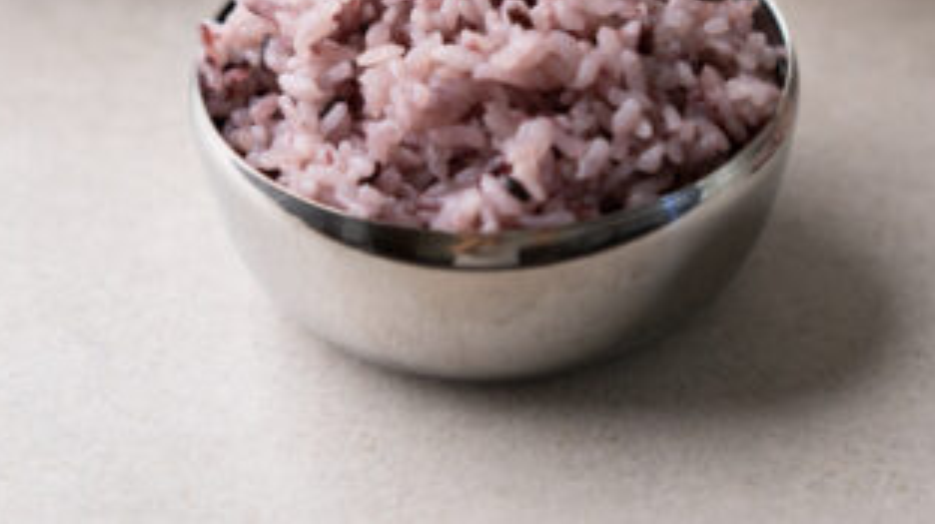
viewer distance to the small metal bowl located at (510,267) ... 65.9 centimeters.
